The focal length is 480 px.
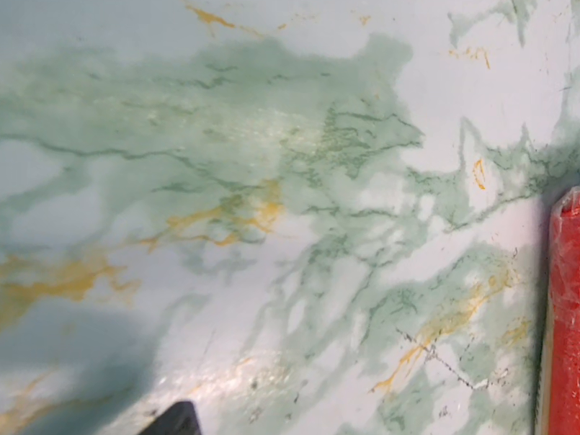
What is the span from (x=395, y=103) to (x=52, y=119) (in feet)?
0.263

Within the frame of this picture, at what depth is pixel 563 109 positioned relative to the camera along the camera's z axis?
187mm

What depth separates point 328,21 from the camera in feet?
0.385

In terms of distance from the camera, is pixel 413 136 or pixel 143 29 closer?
pixel 143 29

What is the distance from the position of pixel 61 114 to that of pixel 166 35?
0.022 m

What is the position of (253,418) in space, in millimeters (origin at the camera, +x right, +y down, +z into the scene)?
(-7, 47, 138)

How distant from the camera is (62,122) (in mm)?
98

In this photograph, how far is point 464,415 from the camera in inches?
7.66

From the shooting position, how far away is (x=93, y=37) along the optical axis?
9.6 centimetres

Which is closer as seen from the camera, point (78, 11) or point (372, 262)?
point (78, 11)

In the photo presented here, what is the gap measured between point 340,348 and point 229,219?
0.176ft

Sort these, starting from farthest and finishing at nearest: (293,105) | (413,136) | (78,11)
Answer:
(413,136) → (293,105) → (78,11)

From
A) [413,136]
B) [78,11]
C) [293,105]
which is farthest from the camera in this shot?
[413,136]

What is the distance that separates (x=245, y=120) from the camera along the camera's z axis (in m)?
0.114

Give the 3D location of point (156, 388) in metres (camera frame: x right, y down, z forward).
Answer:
(-0.025, 0.033, 0.121)

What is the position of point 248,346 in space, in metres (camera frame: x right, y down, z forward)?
(-0.008, 0.028, 0.131)

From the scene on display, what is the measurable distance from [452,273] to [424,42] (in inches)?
3.06

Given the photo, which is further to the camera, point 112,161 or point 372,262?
point 372,262

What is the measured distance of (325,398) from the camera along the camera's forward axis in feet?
0.491

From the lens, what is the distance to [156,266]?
113mm

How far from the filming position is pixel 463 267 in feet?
0.565

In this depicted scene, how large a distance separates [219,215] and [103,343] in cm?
3.0

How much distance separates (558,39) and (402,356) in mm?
132
